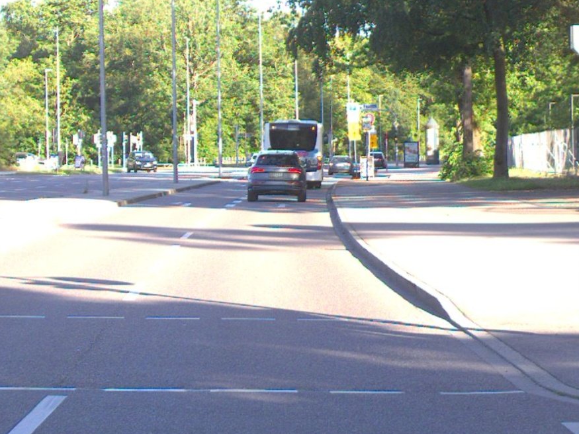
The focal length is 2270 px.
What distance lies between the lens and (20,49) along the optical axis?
4194 centimetres

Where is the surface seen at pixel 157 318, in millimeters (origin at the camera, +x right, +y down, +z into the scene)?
(-1201, 921, 20699)

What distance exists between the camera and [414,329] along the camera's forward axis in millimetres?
19870

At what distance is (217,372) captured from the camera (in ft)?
51.1

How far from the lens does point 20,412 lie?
1294cm

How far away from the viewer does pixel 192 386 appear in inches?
576

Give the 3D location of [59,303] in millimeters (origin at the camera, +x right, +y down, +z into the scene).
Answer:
(-2292, 859, 22648)

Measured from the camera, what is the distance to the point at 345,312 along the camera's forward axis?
21.8 meters

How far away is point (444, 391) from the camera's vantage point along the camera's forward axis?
14.5 meters

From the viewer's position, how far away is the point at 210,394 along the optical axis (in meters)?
14.1

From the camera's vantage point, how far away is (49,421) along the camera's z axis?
1253cm

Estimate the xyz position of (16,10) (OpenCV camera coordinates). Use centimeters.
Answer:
(-509, -382, 4225)
